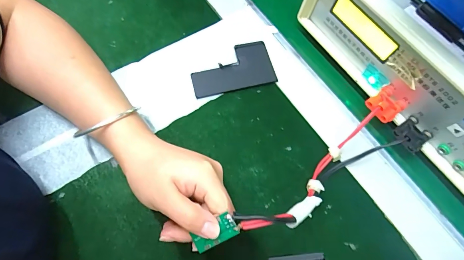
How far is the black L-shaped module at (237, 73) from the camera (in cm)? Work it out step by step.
Opposite edges: (191, 79), (271, 61)
True size ≈ 9.8 cm
Size in pixels = √((271 − 191)² + (79 − 61)²) = 82 px
Focal length ≈ 290 px
Depth = focal length × true size ÷ size in pixels = 290 × 9.8 ÷ 82 = 34.7 cm
